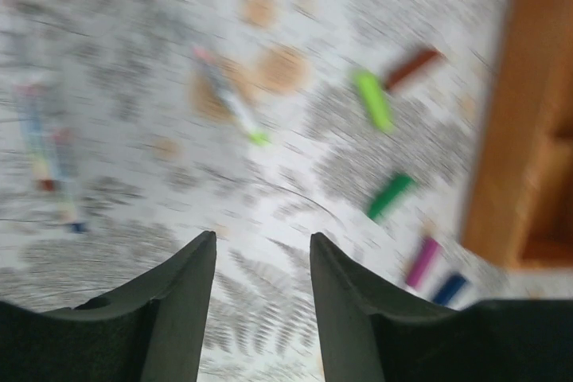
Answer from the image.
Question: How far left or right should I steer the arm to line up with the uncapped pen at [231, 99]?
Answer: Left by 2.0 cm.

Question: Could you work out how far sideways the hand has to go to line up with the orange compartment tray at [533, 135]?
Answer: Right by 17.2 cm.

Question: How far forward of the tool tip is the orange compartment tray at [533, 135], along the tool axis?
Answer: Approximately 8.8 cm.

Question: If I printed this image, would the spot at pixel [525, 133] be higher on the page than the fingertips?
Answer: Yes.

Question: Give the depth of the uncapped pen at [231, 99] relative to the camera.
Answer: Approximately 21.4 cm.

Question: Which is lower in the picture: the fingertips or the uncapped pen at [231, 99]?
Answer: The fingertips.

